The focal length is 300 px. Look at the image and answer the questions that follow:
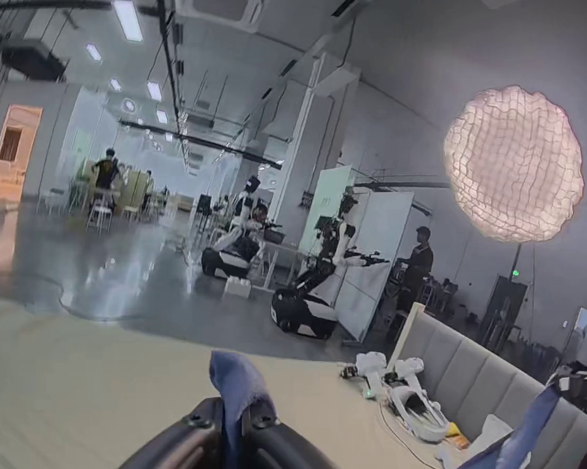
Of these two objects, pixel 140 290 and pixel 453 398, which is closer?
pixel 453 398

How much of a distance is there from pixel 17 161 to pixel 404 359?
773.3 centimetres

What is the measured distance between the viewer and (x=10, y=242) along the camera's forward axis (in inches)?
97.35

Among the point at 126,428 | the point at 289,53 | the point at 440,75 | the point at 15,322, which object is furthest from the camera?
the point at 289,53

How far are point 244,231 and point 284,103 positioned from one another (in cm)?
447.7

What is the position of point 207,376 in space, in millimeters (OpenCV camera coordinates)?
(-276, 473, 875)

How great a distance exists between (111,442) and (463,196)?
74.28 inches

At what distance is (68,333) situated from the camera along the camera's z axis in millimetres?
764

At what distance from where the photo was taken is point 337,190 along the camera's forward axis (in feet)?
14.102

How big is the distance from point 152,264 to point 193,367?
323.3cm

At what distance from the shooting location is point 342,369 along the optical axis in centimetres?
130.0

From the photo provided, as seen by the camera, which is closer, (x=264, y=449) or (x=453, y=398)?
(x=264, y=449)

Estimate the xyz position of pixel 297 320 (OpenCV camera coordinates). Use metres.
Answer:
(0.050, 0.850, 2.871)

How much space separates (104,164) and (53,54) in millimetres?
3212

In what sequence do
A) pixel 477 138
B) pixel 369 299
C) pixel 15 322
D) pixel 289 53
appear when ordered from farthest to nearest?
1. pixel 289 53
2. pixel 369 299
3. pixel 477 138
4. pixel 15 322

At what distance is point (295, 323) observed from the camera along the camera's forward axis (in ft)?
9.448

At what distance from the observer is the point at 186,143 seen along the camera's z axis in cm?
689.0

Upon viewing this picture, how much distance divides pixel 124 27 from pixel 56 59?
283.6 centimetres

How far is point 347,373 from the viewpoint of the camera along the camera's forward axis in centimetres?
121.4

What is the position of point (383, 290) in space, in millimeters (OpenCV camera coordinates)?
(968, 568, 3049)

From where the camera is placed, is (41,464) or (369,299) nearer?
(41,464)

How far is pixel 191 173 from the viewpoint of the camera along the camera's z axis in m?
6.988

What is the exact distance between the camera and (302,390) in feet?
3.277
